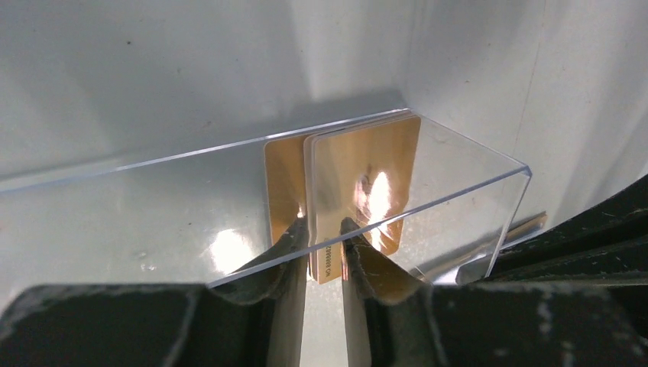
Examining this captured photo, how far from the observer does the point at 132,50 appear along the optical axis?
9.3 centimetres

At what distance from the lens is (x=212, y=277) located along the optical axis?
0.151 metres

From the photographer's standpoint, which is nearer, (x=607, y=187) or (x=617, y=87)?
(x=617, y=87)

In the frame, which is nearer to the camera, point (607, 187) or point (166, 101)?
point (166, 101)

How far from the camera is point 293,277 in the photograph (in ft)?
0.291

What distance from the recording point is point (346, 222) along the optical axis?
13.7cm

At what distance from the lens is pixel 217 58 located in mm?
104

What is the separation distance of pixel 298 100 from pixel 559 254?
4.68 inches

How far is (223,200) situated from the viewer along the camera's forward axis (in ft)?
0.435

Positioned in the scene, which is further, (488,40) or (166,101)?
(488,40)

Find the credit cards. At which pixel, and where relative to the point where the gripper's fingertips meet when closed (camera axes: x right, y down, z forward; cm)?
(367,175), offset (2.1, -2.3, 0.4)

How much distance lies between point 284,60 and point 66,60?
2.46 inches

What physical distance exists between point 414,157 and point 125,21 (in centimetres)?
12.7

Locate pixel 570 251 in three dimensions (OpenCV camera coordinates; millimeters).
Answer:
(95, 26, 126)

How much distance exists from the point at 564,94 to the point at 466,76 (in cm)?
9.7

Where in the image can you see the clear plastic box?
(458, 191)

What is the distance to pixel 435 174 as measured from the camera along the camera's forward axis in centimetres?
19.1

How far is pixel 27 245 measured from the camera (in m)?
0.107

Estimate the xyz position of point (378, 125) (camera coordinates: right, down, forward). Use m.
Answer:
(0.023, -0.025, 0.142)
